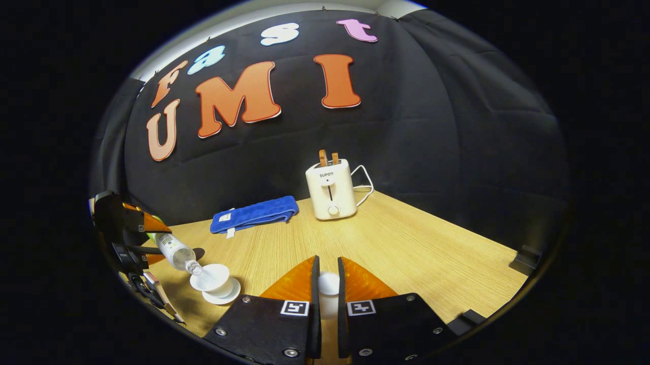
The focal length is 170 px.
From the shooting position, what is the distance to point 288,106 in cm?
56.9

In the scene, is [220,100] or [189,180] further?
[189,180]

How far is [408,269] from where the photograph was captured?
198 millimetres

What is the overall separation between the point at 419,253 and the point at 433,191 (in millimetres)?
530

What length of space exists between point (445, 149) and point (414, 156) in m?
0.16

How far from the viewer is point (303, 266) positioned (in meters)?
0.12

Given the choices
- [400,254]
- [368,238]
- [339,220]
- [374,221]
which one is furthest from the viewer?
[339,220]

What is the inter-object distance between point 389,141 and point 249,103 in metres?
0.65

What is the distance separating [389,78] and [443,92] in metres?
0.27

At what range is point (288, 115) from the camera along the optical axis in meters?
0.58

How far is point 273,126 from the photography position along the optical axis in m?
0.59

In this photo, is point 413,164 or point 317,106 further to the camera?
point 413,164

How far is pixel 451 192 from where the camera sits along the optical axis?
1.861 ft

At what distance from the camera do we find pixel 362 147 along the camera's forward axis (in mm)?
690

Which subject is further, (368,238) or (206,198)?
(206,198)

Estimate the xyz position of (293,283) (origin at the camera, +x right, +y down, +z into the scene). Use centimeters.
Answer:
(-2.3, 7.8, 9.6)

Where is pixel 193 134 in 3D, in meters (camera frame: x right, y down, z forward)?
(-0.584, -0.265, 0.507)

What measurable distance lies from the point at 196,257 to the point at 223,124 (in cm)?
57.5

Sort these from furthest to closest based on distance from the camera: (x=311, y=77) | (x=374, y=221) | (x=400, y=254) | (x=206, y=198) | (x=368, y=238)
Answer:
(x=206, y=198), (x=311, y=77), (x=374, y=221), (x=368, y=238), (x=400, y=254)

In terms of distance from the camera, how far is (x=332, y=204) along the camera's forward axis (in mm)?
454

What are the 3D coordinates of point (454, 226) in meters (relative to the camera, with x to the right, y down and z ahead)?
(0.279, 0.097, 0.261)

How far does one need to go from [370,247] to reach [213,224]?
23.81 inches

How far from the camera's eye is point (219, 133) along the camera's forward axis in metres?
0.54
